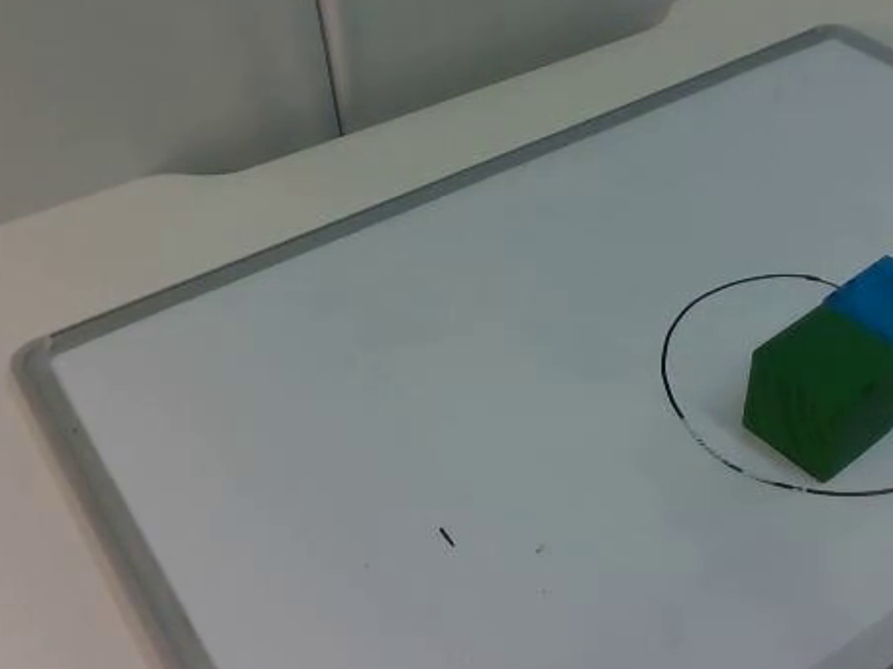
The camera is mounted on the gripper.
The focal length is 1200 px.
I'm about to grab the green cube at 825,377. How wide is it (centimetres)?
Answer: 6.9 centimetres.
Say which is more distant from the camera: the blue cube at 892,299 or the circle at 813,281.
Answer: The circle.
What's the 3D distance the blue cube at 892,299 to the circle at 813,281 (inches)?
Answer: 3.7 inches.
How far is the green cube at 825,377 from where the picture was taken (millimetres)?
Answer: 502 millimetres.
